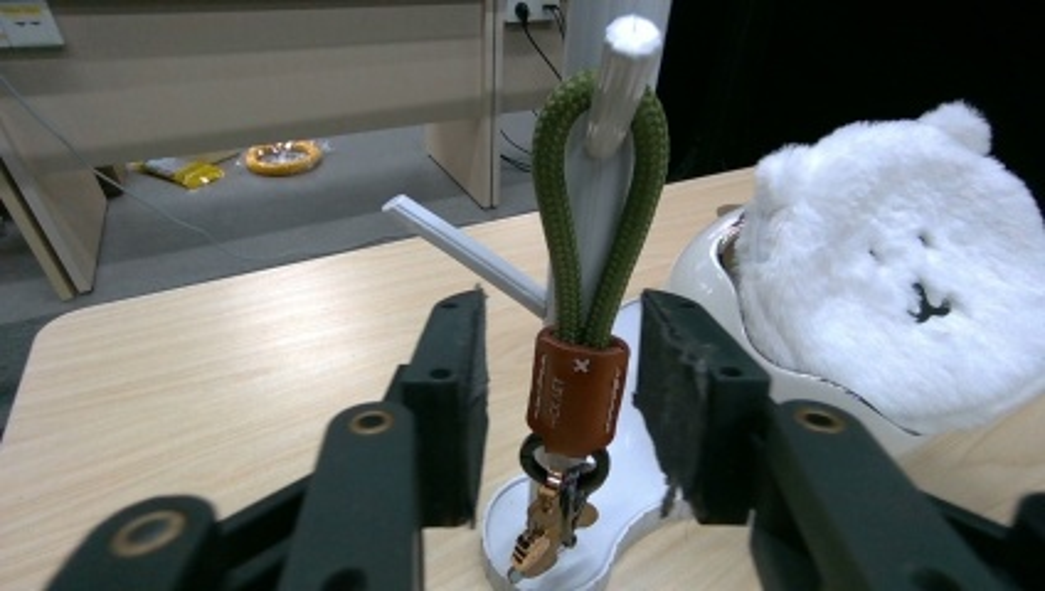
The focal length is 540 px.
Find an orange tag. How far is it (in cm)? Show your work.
Location: (577, 373)
Edges: (534, 388), (619, 401)
Span in the image = √((619 − 534)² + (401 − 388)²) = 86 px
True span ≈ 2.2 cm
Depth = focal length × true span / span in the image = 540 × 2.2 / 86 = 13.8 cm
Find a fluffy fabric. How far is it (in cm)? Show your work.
Location: (890, 242)
Edges: (861, 125), (928, 433)
Span in the image = √((928 − 861)² + (433 − 125)²) = 315 px
True span ≈ 12.6 cm
Depth = focal length × true span / span in the image = 540 × 12.6 / 315 = 21.6 cm
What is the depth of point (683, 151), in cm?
147.2
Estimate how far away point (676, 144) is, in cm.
146.4
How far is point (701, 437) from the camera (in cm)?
7.5
